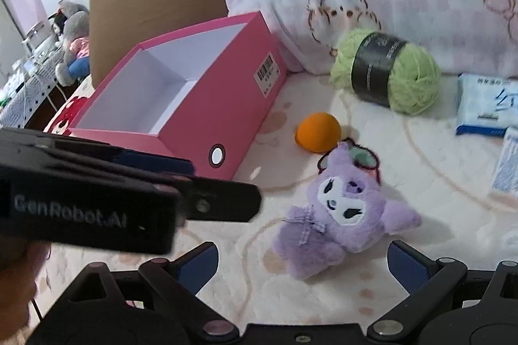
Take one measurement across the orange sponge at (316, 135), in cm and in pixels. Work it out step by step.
Physical size: about 4.3 cm
Opposite edges: (306, 149), (332, 116)
Size in the image = sqrt((332 - 306)^2 + (149 - 116)^2) = 42 px
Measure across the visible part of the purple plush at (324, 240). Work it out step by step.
Physical size: about 10.0 cm
Opposite edges: (291, 275), (378, 185)
Size in the image = sqrt((378 - 291)^2 + (275 - 185)^2) = 125 px
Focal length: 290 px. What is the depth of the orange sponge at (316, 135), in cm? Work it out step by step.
Depth = focal length * physical size / size in the image = 290 * 4.3 / 42 = 29.7 cm
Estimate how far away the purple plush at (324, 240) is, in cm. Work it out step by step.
Depth = focal length * physical size / size in the image = 290 * 10.0 / 125 = 23.2 cm
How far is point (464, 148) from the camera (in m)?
0.248
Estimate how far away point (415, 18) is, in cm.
27.7
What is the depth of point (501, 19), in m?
0.223
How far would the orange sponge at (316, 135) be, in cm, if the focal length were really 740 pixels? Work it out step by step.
Depth = focal length * physical size / size in the image = 740 * 4.3 / 42 = 75.8 cm
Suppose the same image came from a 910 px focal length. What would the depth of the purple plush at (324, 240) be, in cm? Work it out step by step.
Depth = focal length * physical size / size in the image = 910 * 10.0 / 125 = 72.8 cm
